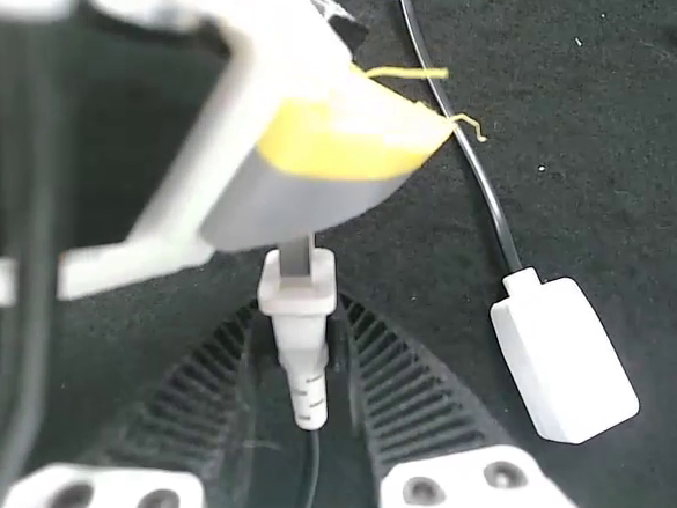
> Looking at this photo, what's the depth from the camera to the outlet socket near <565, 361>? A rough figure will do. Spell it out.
seventeen centimetres
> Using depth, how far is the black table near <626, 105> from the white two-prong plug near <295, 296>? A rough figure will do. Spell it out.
eighteen centimetres
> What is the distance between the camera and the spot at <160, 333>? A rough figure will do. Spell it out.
seventeen centimetres
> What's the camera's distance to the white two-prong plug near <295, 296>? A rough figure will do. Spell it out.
eleven centimetres
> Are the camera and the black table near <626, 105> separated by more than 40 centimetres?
no
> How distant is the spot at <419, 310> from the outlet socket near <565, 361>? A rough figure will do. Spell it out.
five centimetres
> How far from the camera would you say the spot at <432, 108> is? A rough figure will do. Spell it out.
twenty-one centimetres
